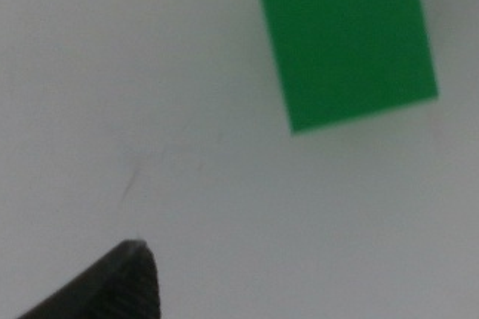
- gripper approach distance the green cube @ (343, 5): 102 millimeters.
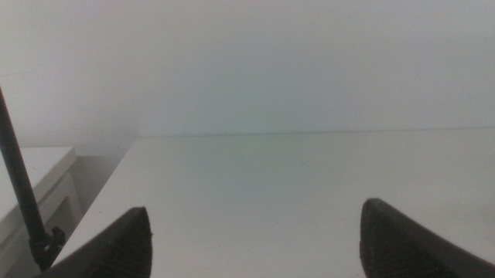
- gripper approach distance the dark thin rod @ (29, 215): 285 millimeters.
